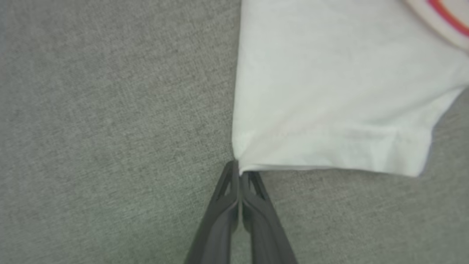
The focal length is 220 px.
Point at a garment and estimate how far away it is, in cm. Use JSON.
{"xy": [353, 78], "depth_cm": 9.3}
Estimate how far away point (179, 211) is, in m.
0.10
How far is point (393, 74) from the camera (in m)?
0.09
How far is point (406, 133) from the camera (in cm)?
9.3
